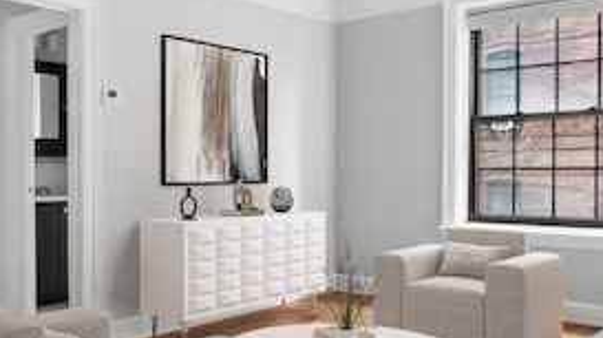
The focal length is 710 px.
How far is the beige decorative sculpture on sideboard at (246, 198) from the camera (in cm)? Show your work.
Opposite edges: (221, 210), (265, 210)
Actual size ~ 32.0 cm
Size in the image = 265 - 221 = 44 px
Distance from the camera = focal length * actual size / size in the image = 710 * 32.0 / 44 = 516.4 cm
